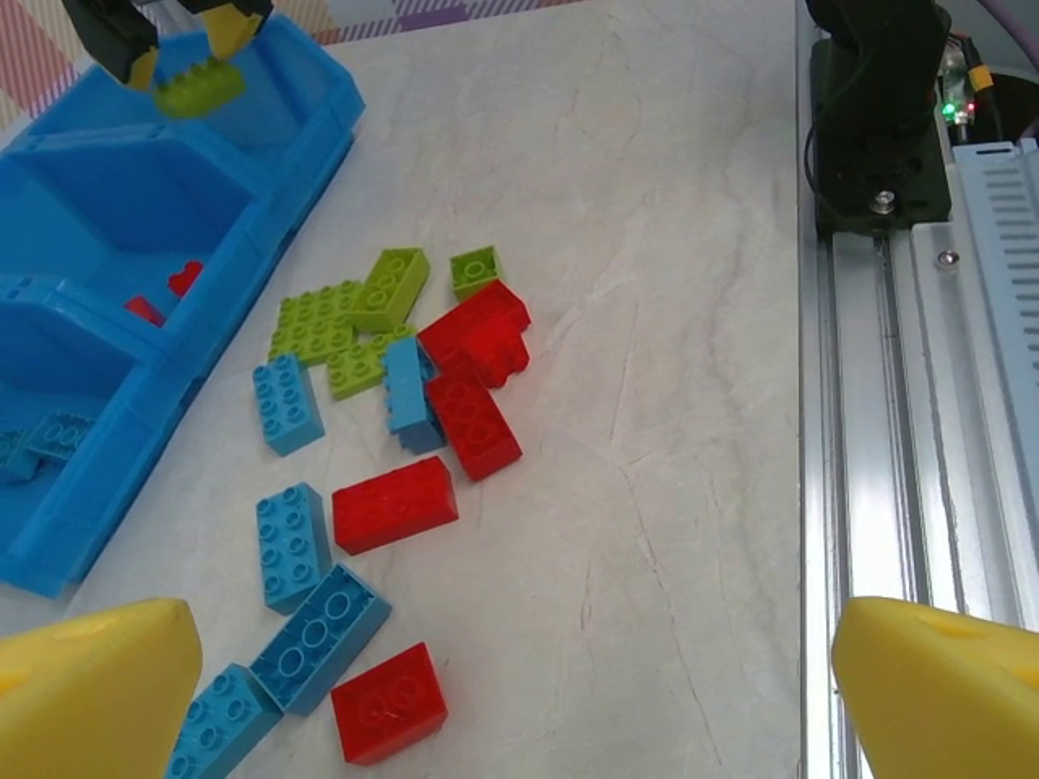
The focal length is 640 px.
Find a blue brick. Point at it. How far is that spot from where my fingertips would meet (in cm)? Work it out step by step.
Where the fingertips would meet: pixel (515, 632), depth: about 9.3 cm
Blue brick: pixel (341, 615), depth: about 30.4 cm
Ahead = object depth - fingertip depth = 30.4 - 9.3 = 21.1 cm
Right of the fingertips: about -8.2 cm
Down from the fingertips: about 7.2 cm
Total distance = sqrt(ahead^2 + right^2 + down^2) = sqrt(21.1^2 + (-8.2)^2 + 7.2^2) = 23.8 cm
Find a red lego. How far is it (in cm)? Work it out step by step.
Location: (387, 706)
Edges: (340, 731), (437, 683)
Apparent span = sqrt((437 - 340)^2 + (731 - 683)^2) = 108 px
Physical span: about 4.6 cm
Distance = focal length * physical span / apparent span = 640 * 4.6 / 108 = 27.3 cm
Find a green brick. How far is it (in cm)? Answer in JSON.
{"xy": [395, 283], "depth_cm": 42.9}
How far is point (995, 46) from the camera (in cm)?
42.9
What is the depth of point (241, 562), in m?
0.363
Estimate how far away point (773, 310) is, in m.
0.364
